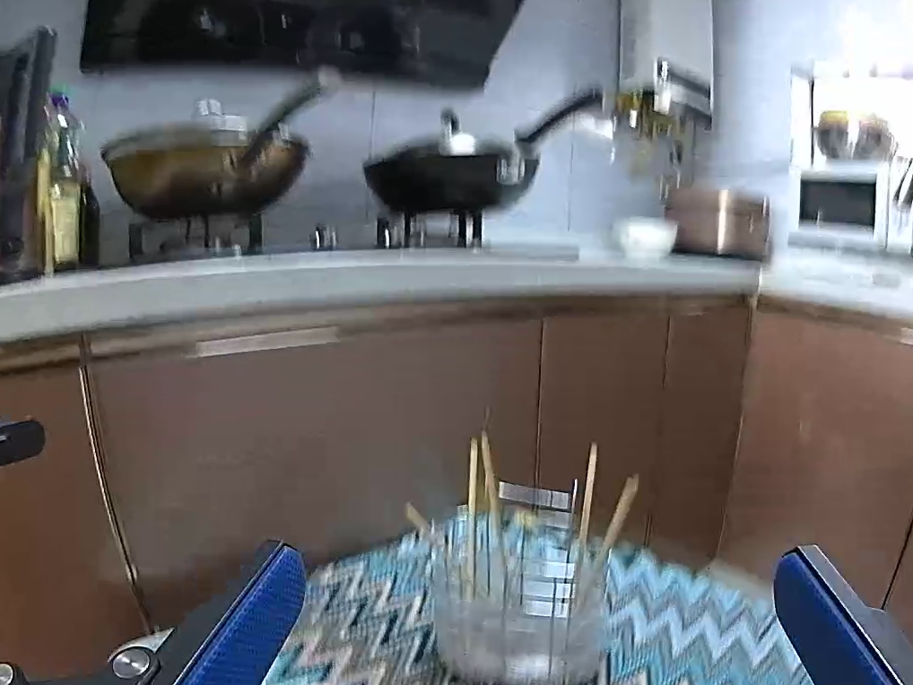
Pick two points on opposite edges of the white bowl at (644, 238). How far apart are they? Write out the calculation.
Actual size ≈ 17.3 cm
Opposite edges: (611, 237), (675, 240)
Size in the image = sqrt((675 - 611)^2 + (240 - 237)^2) = 64 px
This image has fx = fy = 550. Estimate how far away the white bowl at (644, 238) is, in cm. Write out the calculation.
Distance from the camera = focal length * actual size / size in the image = 550 * 17.3 / 64 = 148.7 cm
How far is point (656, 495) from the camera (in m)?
1.028
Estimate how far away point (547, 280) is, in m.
0.719
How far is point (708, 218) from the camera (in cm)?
145.4
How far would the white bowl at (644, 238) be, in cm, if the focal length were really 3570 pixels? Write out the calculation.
Distance from the camera = focal length * actual size / size in the image = 3570 * 17.3 / 64 = 965.0 cm
